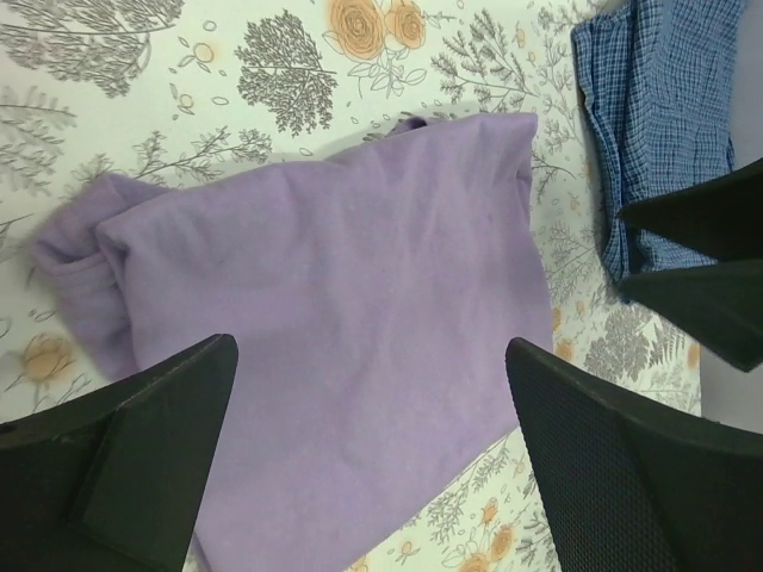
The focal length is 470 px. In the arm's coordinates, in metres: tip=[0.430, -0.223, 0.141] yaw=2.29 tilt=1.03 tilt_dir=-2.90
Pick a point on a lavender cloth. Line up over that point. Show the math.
Lavender cloth: pixel (372, 274)
Where the gripper would land: (244, 324)
Gap right in the picture ~ 0.076 m
Gap up in the picture ~ 0.026 m
Picture right, in the arm's axes = (cos(yaw), sin(yaw)) = (cos(2.29), sin(2.29)) = (-0.659, 0.752)
Picture up, in the arm's axes = (-sin(yaw), cos(yaw)) = (-0.752, -0.659)
Move = gap right * picture right + gap up * picture up = 0.076 * (-0.659, 0.752) + 0.026 * (-0.752, -0.659) = (-0.070, 0.040) m
Goal = tip + move = (0.430, -0.223) + (-0.070, 0.040) = (0.360, -0.183) m
Length of the move = sqrt((-0.070)**2 + 0.040**2) = 0.081 m
Lined up already (within 0.02 m)? 0.081 >= 0.02, so no
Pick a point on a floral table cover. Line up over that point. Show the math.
Floral table cover: pixel (168, 92)
Where the gripper would land: (244, 324)
Gap right in the picture ~ -0.035 m
Gap up in the picture ~ 0.108 m
Picture right, in the arm's axes = (cos(yaw), sin(yaw)) = (cos(2.29), sin(2.29)) = (-0.659, 0.752)
Picture up, in the arm's axes = (-sin(yaw), cos(yaw)) = (-0.752, -0.659)
Move = gap right * picture right + gap up * picture up = -0.035 * (-0.659, 0.752) + 0.108 * (-0.752, -0.659) = (-0.058, -0.097) m
Goal = tip + move = (0.430, -0.223) + (-0.058, -0.097) = (0.372, -0.320) m
Length of the move = sqrt((-0.058)**2 + (-0.097)**2) = 0.113 m
Lined up already (within 0.02 m)? 0.113 >= 0.02, so no
